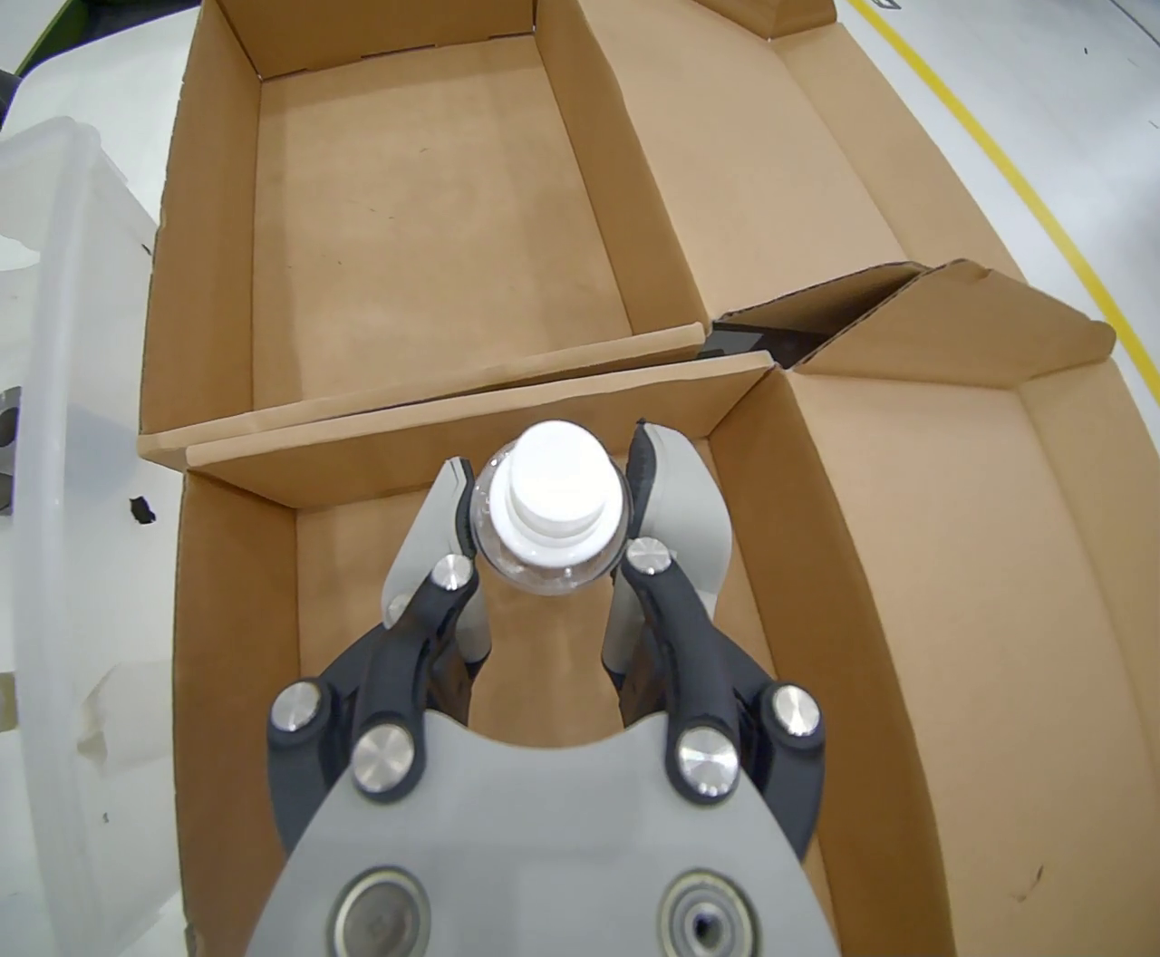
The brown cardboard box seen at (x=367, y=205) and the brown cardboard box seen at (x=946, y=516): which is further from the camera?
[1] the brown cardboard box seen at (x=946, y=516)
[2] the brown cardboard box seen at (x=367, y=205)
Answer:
2
